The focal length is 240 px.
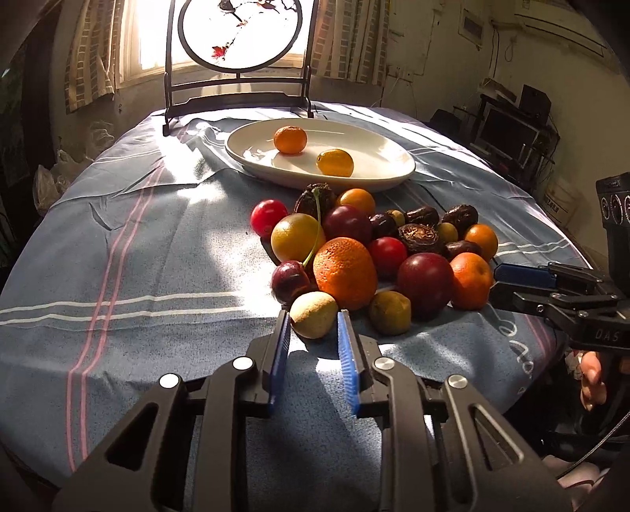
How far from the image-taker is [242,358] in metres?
0.081

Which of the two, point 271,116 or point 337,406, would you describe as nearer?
point 337,406

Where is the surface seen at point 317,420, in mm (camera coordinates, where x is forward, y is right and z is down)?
(90, 2, 71)

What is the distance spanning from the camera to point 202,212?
0.214 m

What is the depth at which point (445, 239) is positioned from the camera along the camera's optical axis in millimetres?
201

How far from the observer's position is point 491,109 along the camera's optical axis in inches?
43.91

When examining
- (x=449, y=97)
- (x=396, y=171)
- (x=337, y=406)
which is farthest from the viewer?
(x=449, y=97)

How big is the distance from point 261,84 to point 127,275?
1266mm

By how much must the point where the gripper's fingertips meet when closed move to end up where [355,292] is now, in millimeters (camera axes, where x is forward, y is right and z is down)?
(1, 24, -16)

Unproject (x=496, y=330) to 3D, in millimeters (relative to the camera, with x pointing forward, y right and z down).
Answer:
(133, 134, 53)

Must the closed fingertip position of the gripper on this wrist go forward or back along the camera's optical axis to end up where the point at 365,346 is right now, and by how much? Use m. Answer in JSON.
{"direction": "back", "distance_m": 0.037}

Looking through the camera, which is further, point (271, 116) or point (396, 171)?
point (271, 116)

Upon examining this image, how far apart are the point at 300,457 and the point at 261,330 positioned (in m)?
0.076

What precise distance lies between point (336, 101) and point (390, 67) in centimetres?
45.6

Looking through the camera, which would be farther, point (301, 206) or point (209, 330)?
point (301, 206)

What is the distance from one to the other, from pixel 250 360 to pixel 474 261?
16.1cm

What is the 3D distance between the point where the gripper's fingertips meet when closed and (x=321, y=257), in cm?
3.6

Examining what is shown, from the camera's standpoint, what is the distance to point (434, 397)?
0.064 meters

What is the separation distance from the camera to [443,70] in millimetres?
1081

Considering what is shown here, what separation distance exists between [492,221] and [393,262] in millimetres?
243

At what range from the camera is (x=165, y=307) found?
0.138 metres

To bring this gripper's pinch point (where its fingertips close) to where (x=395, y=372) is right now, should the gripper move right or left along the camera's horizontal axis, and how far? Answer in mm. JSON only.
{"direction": "right", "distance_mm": 28}

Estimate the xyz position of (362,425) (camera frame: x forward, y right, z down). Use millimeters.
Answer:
(89, 23, 76)

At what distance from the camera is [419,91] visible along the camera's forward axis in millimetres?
1196

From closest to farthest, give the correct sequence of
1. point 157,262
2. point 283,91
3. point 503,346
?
point 503,346 < point 157,262 < point 283,91

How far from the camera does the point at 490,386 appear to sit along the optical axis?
0.097 metres
